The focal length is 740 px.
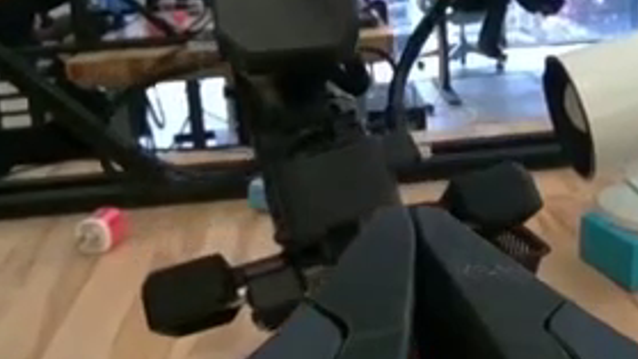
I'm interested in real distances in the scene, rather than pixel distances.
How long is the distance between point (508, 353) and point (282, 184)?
0.909ft

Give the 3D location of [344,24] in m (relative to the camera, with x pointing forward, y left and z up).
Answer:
(0.301, -0.011, 0.064)

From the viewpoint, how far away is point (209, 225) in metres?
0.709

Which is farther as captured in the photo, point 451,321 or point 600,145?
point 600,145

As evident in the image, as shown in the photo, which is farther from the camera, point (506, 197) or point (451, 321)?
point (506, 197)

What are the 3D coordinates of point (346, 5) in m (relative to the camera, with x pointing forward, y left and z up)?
(0.303, -0.012, 0.072)

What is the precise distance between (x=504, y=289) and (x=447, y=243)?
0.048ft

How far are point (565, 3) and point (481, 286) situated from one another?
4.577 meters

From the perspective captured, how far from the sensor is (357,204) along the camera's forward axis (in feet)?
1.038

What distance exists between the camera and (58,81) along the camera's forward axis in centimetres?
176.4

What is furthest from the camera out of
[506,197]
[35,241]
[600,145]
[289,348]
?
[35,241]

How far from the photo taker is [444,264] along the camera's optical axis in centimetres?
8.5

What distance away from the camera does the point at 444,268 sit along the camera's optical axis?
0.275 ft

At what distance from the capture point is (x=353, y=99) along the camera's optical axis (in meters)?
0.369

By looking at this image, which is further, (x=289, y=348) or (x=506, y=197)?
(x=506, y=197)

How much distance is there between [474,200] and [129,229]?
1.475 ft

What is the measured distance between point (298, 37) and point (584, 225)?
34.7cm

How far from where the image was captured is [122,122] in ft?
5.719

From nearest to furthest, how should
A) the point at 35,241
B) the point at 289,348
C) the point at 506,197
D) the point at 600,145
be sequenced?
the point at 289,348, the point at 506,197, the point at 600,145, the point at 35,241

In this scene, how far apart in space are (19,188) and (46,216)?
5.0 centimetres

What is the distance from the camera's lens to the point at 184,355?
495 millimetres

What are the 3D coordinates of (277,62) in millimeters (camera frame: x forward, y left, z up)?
(303, 16, 48)

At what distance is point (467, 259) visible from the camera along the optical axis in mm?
86
